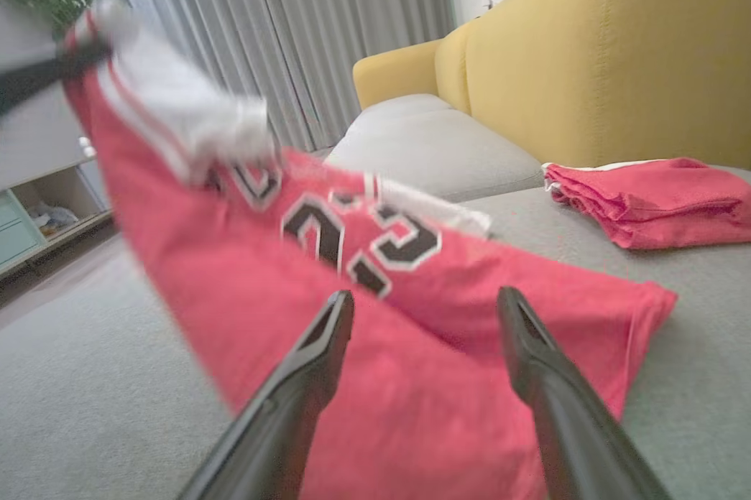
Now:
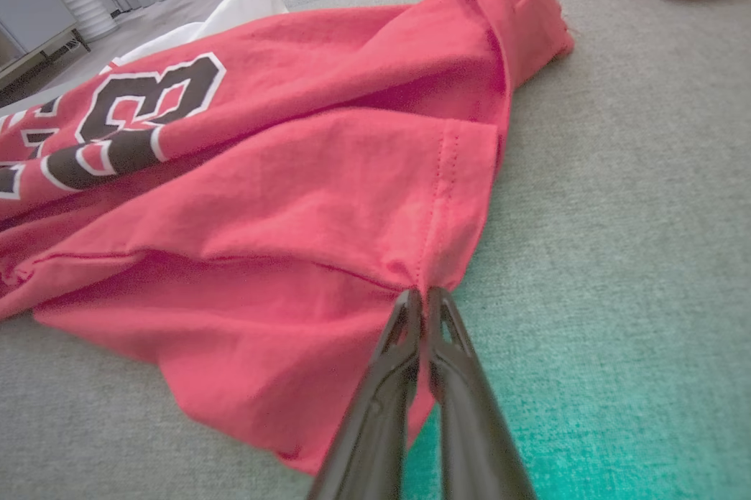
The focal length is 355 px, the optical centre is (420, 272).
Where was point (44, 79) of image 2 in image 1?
[113, 231]
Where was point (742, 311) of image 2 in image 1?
out of view
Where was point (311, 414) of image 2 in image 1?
out of view
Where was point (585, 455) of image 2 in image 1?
out of view
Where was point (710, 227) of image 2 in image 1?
[672, 464]
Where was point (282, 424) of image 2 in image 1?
out of view
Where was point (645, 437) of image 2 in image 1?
out of view
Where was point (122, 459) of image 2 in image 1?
out of view
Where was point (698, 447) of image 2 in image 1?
out of view
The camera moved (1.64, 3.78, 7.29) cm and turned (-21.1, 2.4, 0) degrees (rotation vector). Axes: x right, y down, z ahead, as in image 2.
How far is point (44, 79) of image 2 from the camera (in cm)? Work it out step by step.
Match in image 1: (113, 231)
Lens distortion: too large to triangulate
Depth ≈ 197.2 cm
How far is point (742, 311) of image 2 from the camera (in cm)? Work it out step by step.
Match in image 1: out of view, so can't triangulate
Depth ≈ 9.5 cm
